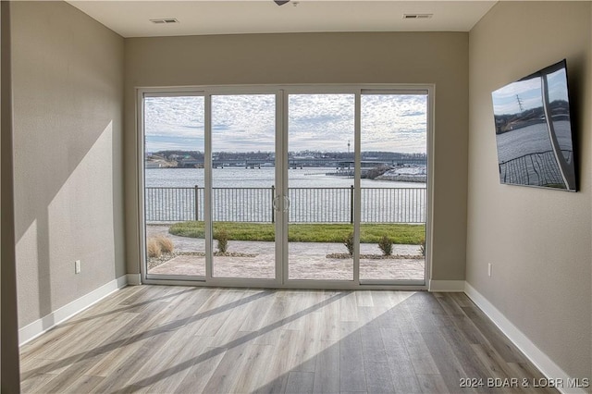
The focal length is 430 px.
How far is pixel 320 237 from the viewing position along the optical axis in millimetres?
4852

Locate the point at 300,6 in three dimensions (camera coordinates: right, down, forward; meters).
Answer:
(0.04, -1.71, 3.85)

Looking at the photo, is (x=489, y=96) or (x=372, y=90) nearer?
(x=489, y=96)

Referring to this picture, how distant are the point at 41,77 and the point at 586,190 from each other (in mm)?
3941

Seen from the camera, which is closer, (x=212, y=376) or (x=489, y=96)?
(x=212, y=376)

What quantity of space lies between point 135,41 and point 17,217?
8.17ft

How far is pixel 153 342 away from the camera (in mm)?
3336

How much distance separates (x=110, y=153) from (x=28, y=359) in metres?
2.22

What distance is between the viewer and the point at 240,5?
3844 mm

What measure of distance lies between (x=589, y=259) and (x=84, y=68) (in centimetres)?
430

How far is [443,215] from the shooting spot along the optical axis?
4.67 meters

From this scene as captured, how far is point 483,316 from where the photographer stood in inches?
154

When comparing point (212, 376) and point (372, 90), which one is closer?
point (212, 376)

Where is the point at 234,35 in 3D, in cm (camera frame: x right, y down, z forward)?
(-67, -176, 470)

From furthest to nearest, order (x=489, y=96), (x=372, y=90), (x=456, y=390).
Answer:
(x=372, y=90)
(x=489, y=96)
(x=456, y=390)

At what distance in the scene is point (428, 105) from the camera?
470 centimetres

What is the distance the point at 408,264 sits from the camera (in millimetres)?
4867

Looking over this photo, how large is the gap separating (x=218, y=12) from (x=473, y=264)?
3.56m

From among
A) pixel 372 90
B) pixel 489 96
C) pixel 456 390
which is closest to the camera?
pixel 456 390

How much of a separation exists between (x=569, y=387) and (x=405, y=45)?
345cm

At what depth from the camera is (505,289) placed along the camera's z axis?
11.8 feet

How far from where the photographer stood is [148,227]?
5.02 meters

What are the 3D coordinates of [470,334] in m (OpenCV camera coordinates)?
(1.42, 1.12, 3.50)
